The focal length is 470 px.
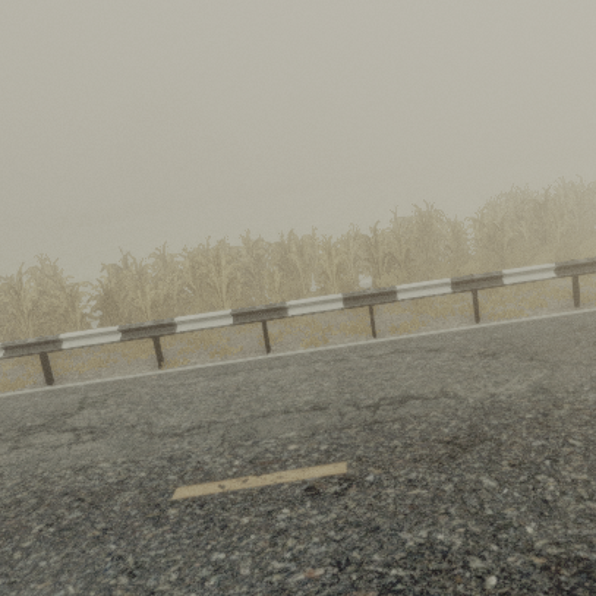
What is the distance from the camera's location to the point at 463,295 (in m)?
10.6

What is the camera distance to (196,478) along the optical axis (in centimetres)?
545

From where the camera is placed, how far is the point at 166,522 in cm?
490

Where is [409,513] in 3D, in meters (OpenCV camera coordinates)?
(1.01, 1.86, 4.28)

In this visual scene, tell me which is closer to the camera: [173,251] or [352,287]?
[352,287]

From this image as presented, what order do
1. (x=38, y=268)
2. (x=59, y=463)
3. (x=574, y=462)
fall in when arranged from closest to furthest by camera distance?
(x=574, y=462) < (x=59, y=463) < (x=38, y=268)

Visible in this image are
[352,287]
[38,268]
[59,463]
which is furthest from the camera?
[38,268]

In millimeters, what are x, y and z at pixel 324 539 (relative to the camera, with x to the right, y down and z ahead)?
(261, 1996, 4240)

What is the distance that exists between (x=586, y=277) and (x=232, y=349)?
313 inches

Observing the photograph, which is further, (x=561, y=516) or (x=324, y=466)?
(x=324, y=466)

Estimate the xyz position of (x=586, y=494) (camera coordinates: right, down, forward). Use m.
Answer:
(2.51, 1.69, 4.00)

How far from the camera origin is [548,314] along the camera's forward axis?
8.49 m

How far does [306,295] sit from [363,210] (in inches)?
1099

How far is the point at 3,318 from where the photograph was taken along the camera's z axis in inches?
516

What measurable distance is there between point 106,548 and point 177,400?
9.30ft

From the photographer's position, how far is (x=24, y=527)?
5.28m

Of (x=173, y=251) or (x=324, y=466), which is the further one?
(x=173, y=251)

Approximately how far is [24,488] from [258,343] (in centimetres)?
458

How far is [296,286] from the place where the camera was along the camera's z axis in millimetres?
12264

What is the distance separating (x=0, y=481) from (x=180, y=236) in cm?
3386

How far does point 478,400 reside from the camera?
18.8ft
